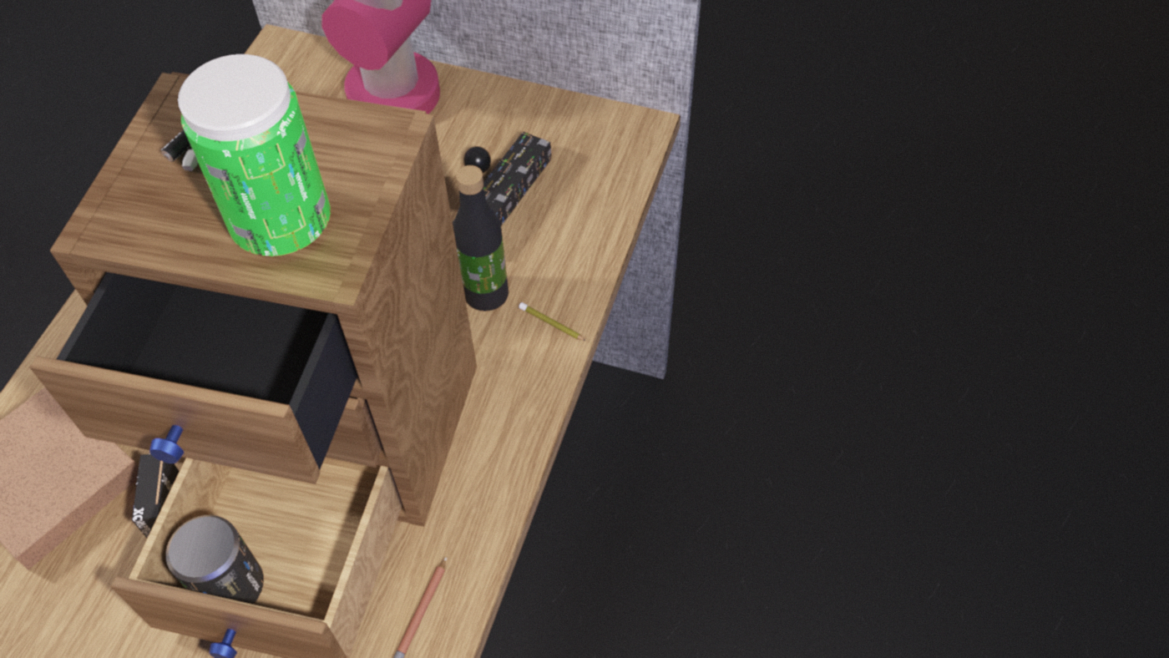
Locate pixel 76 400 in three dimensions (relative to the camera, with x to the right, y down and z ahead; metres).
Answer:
(-0.434, 0.061, 0.938)

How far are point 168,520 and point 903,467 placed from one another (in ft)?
4.739

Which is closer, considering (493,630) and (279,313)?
(279,313)

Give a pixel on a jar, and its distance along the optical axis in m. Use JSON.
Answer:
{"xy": [255, 154], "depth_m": 0.835}

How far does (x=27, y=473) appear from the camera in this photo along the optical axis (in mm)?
1282

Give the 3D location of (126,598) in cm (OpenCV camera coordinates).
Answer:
(-46.4, 27.3, 111.4)

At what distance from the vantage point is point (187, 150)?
1011 millimetres

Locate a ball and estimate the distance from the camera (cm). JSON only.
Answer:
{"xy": [478, 158], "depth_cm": 155.1}

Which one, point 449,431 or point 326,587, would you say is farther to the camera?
point 449,431

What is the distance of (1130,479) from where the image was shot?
212.1 cm

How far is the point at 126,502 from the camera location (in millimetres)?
1297

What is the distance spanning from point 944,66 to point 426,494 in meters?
2.051

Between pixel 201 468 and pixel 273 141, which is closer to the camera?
pixel 273 141

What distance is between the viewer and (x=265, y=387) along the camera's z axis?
1.028m

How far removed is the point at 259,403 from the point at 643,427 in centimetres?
137.8

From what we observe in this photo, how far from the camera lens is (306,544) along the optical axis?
1.242 meters

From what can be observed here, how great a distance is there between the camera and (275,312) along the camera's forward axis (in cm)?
107.7

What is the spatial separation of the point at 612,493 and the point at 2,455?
3.669ft

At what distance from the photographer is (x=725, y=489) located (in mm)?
2119
